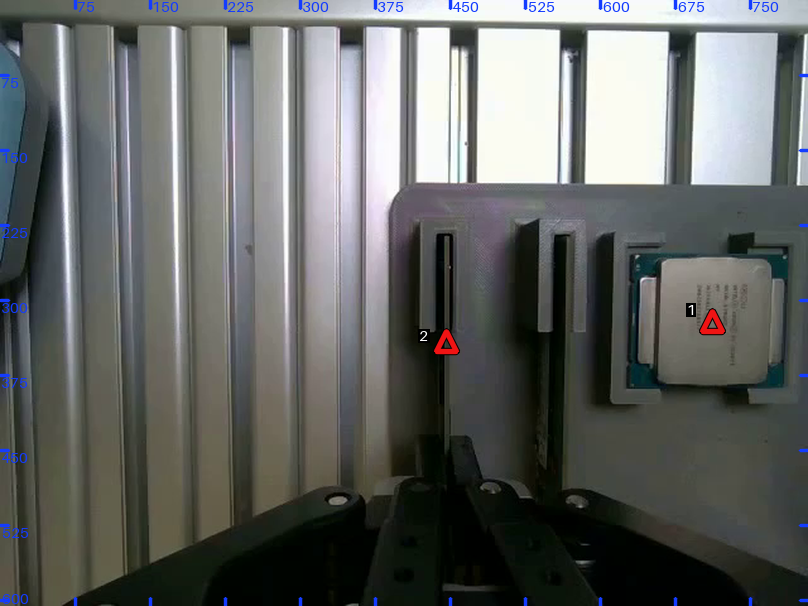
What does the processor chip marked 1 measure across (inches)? Around 1.5 inches.
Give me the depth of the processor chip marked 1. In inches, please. Around 6.3 inches.
